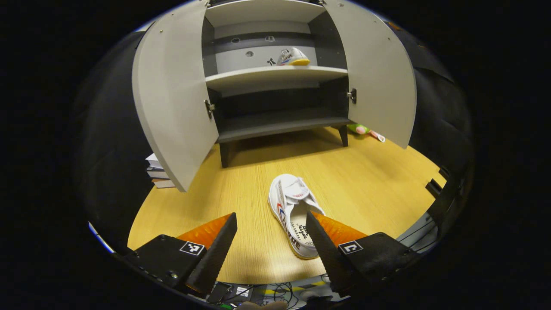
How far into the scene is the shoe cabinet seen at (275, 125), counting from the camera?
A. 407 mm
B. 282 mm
A. 407 mm
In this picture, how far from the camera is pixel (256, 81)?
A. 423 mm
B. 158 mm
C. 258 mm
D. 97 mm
A. 423 mm
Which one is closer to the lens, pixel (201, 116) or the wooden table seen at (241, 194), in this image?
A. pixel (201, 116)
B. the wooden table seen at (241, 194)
A. pixel (201, 116)
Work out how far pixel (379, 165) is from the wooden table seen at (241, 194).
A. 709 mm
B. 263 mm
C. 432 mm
C. 432 mm
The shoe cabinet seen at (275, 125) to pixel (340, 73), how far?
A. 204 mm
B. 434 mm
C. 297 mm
C. 297 mm
